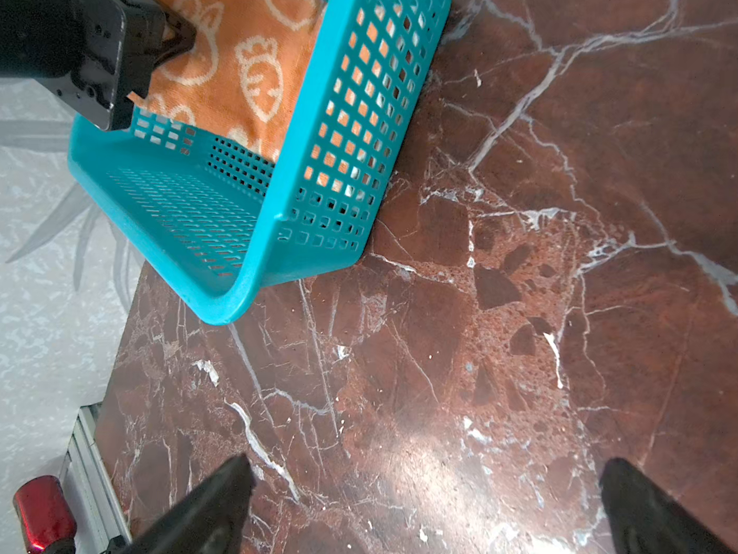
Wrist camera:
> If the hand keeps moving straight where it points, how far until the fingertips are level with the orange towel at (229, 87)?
10.0 inches
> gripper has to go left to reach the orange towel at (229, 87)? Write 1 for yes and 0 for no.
1
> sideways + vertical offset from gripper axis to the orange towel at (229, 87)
5.8 inches left, 3.2 inches up
